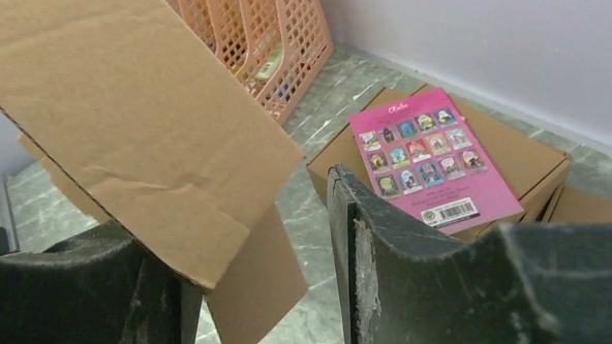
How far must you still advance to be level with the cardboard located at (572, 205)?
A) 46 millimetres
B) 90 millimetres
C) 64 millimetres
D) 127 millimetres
D
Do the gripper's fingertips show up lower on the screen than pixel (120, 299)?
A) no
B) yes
A
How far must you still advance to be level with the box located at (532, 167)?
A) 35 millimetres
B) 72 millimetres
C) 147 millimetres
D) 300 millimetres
C
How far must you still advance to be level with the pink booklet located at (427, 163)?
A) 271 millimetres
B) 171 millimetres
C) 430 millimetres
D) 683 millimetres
B
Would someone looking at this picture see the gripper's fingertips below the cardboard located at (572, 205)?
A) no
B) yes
A
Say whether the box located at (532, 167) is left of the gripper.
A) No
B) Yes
A
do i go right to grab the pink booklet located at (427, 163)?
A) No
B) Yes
B
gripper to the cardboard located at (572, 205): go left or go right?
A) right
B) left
A
